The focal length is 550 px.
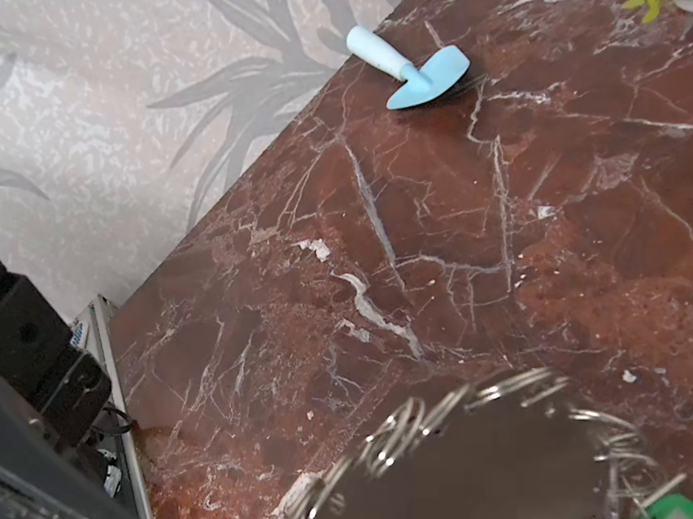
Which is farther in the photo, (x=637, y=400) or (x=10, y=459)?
(x=637, y=400)

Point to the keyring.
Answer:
(456, 514)

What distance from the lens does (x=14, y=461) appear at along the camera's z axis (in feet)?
0.31

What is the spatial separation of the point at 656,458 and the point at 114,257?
0.64 m

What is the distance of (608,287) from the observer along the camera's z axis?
1.056ft

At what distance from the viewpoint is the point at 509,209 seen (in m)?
0.40

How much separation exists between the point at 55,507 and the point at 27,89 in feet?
2.05

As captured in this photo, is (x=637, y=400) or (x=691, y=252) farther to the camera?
(x=691, y=252)

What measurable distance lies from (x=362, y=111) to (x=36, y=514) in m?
0.54

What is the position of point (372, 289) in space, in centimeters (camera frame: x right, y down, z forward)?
(1.6, 2.3, 41.9)

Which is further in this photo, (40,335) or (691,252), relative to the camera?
(691,252)

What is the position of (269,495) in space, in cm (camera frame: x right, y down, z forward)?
(-5.3, 15.0, 35.1)

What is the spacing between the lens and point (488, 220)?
40.1 centimetres

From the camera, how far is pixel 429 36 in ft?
1.97

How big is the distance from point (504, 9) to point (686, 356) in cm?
37.0

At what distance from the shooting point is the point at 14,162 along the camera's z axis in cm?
60.8

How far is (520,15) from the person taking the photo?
0.53 meters

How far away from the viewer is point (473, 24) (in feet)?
1.86
